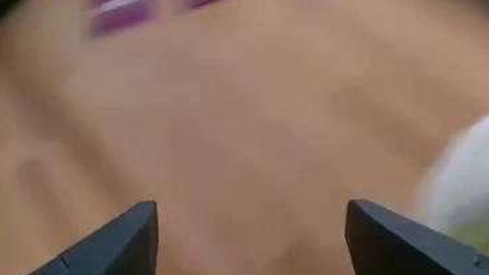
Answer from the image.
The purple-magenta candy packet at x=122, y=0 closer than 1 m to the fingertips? Yep.
